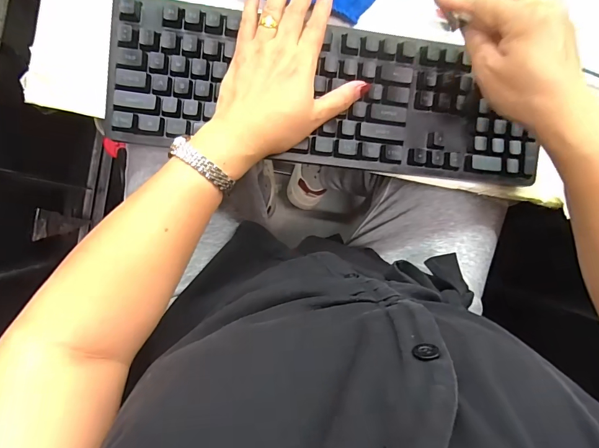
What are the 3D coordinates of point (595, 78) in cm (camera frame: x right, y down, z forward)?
(35.2, -17.4, 44.1)

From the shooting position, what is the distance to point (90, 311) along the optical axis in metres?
0.24

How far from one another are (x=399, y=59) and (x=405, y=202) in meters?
0.19

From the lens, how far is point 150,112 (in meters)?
0.34

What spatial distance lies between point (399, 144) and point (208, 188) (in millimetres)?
200

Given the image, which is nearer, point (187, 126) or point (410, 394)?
point (410, 394)

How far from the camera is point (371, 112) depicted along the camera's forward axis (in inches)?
14.35

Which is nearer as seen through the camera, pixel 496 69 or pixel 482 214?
pixel 496 69

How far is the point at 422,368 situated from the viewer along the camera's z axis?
6.71 inches

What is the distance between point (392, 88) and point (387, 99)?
0.035 ft

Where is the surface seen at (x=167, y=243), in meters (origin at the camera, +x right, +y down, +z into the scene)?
(-0.100, 0.014, 0.276)

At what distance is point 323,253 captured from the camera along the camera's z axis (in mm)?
365

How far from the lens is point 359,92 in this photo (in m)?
0.35

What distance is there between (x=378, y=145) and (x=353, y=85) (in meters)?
0.06

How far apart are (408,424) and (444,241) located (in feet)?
1.15

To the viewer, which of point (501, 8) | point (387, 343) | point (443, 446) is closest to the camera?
point (443, 446)

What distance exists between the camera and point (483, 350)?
0.20 meters

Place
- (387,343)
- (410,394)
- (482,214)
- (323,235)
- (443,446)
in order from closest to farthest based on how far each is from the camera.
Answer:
1. (443,446)
2. (410,394)
3. (387,343)
4. (482,214)
5. (323,235)

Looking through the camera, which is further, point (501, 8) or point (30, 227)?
point (30, 227)

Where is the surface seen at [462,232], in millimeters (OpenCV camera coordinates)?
(202, 10, 461)

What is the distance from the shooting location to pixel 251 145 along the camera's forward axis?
0.30 m

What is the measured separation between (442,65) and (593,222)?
0.642 feet

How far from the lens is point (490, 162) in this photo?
0.38m
